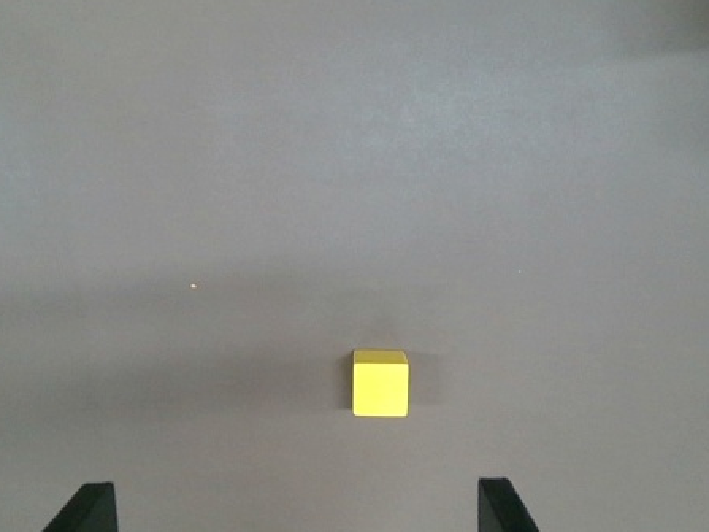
[request] Give me the direct distance from the block at pixel (381, 383) to pixel (321, 477). Round it. Tell me briefly.
[reply] 0.14m
[request] distance from camera to the block at pixel (381, 383)? Round it. Tell me briefly.
[reply] Around 0.55m.
[request] Are the camera and pixel (46, 132) separated by more than 0.3m?
[reply] Yes.
[request] How far is pixel (666, 57) away from pixel (46, 132)? Round it. Answer in a sentence.
[reply] My estimate is 0.58m.
[request] Estimate the camera's range to pixel (666, 57). Round it. Tell me briefly.
[reply] Depth: 0.57m.
